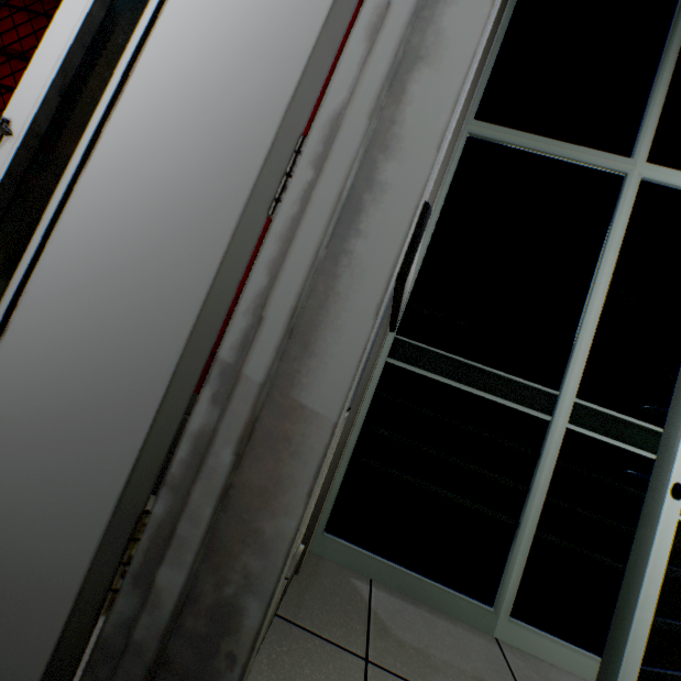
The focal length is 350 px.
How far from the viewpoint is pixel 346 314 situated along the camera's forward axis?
2.03 ft

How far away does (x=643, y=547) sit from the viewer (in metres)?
0.99

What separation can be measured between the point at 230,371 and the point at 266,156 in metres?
0.38

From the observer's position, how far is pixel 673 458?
39.4 inches

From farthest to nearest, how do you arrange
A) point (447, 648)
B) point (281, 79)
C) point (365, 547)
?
point (365, 547) > point (447, 648) > point (281, 79)

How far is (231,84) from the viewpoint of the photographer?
2.24 ft

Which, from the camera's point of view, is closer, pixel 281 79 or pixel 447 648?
pixel 281 79

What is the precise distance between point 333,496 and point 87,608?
3.33 feet

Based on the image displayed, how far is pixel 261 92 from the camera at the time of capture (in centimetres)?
65

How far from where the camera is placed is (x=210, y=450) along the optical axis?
58 cm

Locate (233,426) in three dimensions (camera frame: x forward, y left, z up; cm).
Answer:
(58, 18, -14)

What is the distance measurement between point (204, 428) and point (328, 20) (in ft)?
2.53

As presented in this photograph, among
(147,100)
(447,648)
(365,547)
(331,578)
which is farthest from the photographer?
(365,547)

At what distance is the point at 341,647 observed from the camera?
1.00 m

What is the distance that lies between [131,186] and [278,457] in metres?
0.62

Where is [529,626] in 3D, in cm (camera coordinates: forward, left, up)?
(134, -72, -108)

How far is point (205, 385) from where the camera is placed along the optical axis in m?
0.63

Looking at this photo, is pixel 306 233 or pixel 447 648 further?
pixel 447 648

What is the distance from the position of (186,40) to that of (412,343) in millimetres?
1218

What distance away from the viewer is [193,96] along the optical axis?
72cm

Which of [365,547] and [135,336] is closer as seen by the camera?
[135,336]

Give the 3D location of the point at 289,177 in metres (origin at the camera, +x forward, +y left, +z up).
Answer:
(0.66, 0.10, 0.31)

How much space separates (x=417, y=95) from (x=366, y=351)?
50 centimetres
